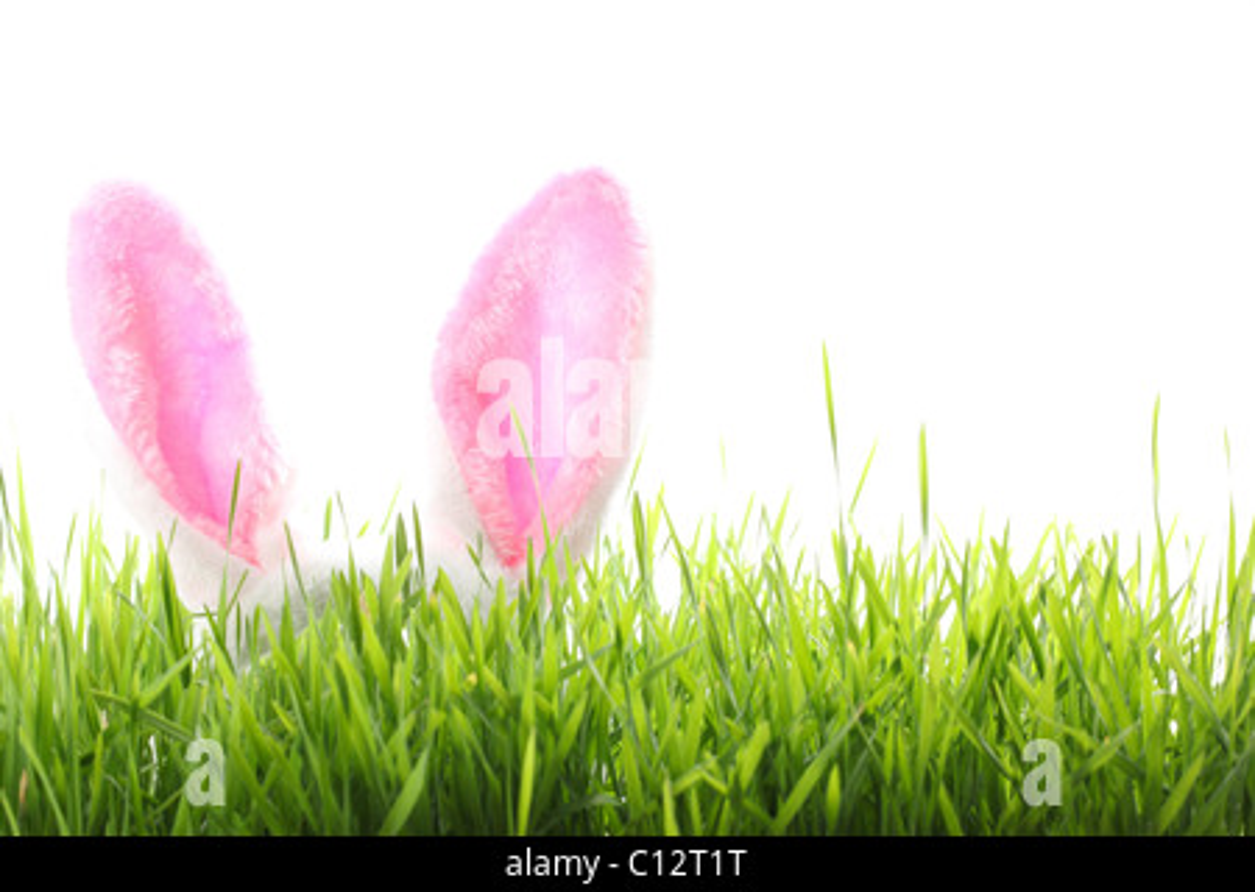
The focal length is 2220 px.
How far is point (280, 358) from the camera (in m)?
0.960
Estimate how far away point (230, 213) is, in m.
0.967
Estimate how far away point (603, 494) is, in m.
0.949
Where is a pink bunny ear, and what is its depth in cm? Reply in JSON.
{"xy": [545, 360], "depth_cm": 94.3}
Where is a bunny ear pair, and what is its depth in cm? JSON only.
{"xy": [483, 366], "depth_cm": 93.9}
